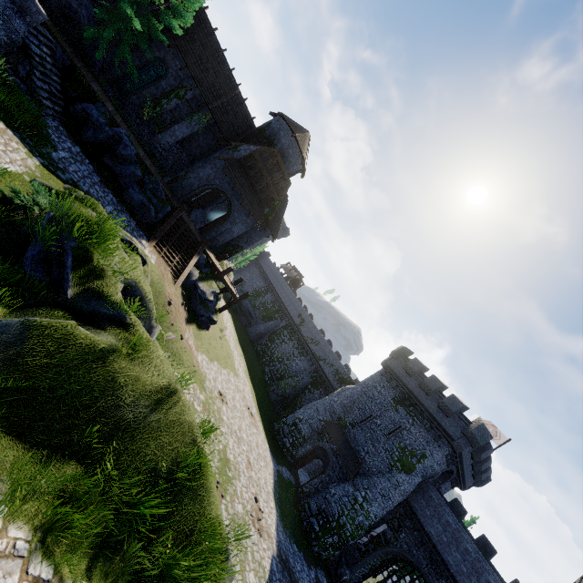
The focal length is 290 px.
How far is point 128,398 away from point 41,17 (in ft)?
55.6

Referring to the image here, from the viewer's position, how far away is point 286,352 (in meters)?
44.4

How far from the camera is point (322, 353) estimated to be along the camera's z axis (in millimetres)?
40906

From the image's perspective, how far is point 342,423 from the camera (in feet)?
98.1

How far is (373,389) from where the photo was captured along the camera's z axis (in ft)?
103

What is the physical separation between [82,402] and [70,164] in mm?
13043

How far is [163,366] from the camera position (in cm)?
686

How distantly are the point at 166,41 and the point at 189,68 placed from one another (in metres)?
2.54

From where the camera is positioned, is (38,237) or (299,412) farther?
(299,412)

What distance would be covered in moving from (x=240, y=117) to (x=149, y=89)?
6968 millimetres

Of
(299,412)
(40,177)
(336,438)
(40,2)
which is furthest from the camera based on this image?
(299,412)

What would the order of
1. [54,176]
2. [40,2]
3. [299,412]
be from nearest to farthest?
[54,176]
[40,2]
[299,412]

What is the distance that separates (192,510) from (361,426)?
25984 mm

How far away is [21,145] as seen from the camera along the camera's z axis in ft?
33.3

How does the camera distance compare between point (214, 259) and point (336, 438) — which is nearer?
point (214, 259)

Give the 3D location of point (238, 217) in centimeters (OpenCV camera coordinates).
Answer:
(-460, -641, 2519)

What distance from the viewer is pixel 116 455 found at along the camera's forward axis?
5.18 m

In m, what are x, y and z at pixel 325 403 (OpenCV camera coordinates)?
(3.68, 12.02, 31.41)

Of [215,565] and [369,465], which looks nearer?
[215,565]

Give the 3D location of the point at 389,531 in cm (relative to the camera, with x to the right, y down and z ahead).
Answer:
(834, 2044, 2483)

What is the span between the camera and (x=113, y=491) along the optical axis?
15.4 feet

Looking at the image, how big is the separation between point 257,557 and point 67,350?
586 inches

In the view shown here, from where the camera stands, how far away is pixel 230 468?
16375 millimetres
